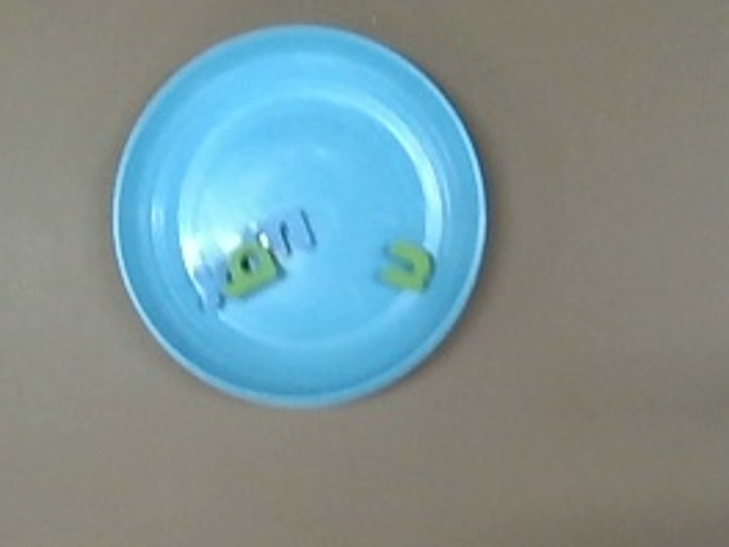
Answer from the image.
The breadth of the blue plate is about 201 millimetres.
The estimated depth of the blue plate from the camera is 580 millimetres.
